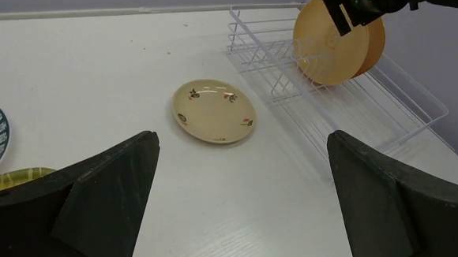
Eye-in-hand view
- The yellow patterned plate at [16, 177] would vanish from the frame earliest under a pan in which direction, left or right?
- Right.
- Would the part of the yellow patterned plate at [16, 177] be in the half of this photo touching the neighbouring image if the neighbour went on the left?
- Yes.
